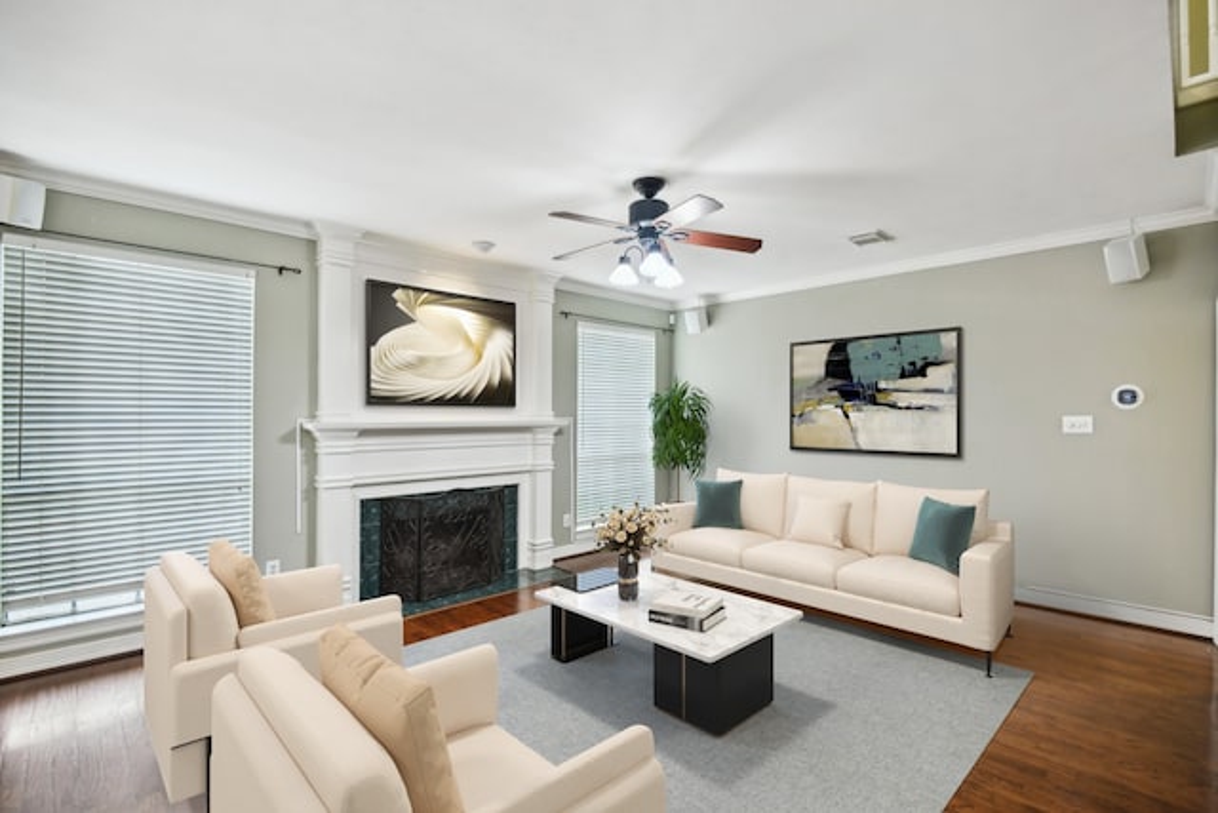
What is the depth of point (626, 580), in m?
3.189
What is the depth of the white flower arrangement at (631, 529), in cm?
316.4
